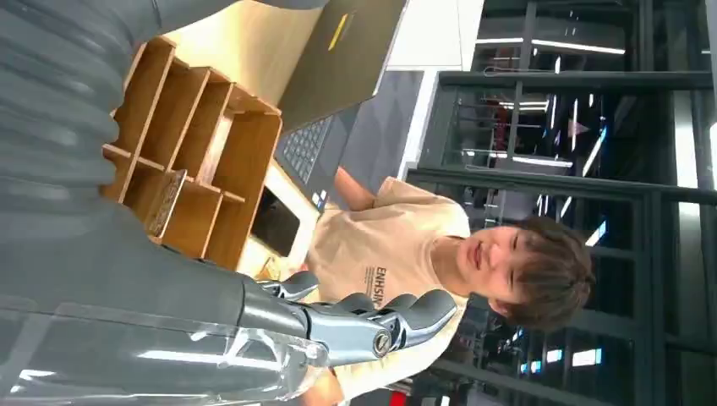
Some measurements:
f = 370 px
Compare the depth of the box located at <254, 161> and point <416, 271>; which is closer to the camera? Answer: The box located at <254, 161>.
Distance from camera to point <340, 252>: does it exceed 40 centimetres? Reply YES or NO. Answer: YES.
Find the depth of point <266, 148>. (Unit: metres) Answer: ~0.372 metres.
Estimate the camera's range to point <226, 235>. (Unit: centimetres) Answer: ~35.7 centimetres.
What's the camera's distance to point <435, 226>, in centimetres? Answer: ~94.5 centimetres.
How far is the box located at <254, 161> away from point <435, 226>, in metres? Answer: ~0.655 metres.
